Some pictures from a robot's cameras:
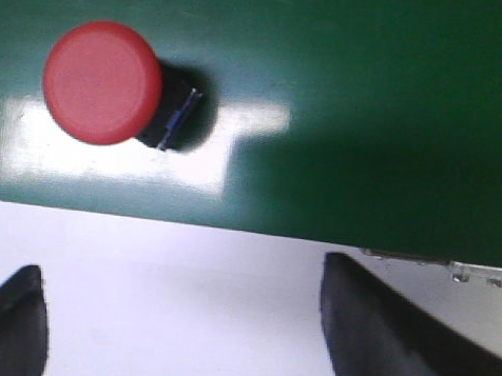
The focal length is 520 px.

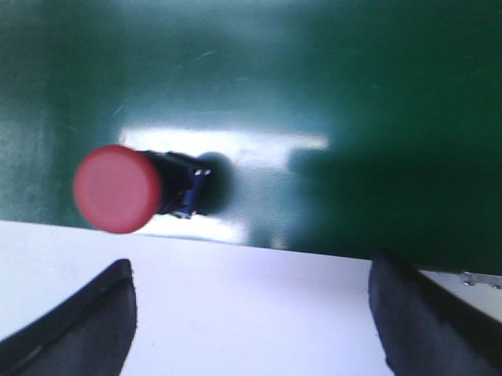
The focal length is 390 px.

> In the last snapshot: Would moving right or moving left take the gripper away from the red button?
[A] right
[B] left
A
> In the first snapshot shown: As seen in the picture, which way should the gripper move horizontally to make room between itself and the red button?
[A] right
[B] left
A
